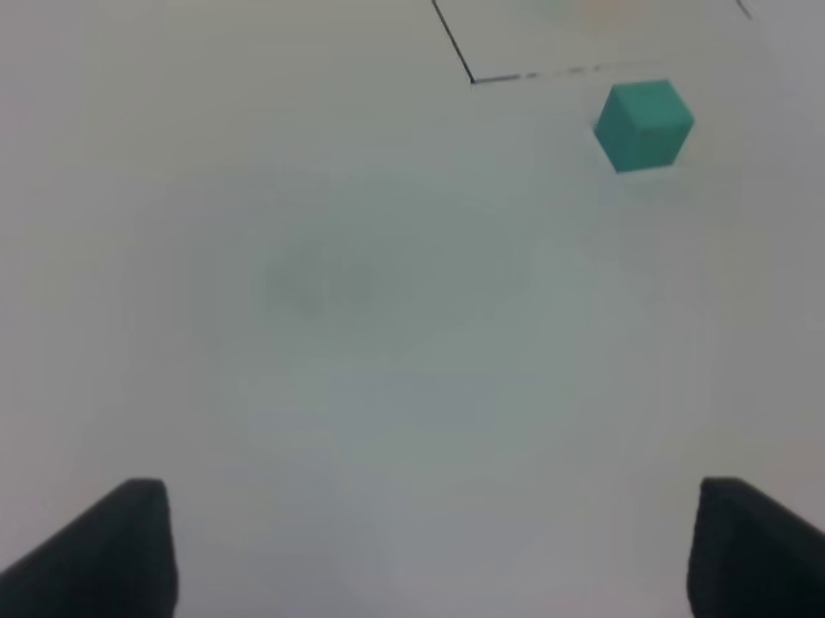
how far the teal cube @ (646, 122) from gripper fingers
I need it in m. The gap is 0.404 m.
